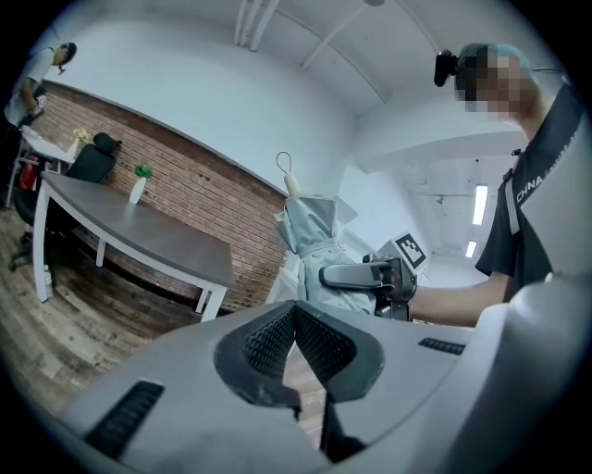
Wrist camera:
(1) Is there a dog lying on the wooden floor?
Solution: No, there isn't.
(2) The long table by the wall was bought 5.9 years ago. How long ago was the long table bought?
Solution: 5.9 years ago
(3) Who is nearer to the camera, the spot at pixel (197, 203) or the spot at pixel (312, 260)? Reply in plain English.
Solution: Comparing how far the spot at pixel (197, 203) and the spot at pixel (312, 260) are from the camera, the nearer is the spot at pixel (312, 260).
(4) The umbrella located at (310, 230) is how far from the camera in mm? Reply in plain English.
Solution: The distance from the camera to the umbrella located at (310, 230) comes out to 192 mm.
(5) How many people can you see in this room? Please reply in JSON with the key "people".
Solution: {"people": 2}
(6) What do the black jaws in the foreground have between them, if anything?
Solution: The foreground jaws aren't holding anything.
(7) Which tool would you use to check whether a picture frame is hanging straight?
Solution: A spirit level
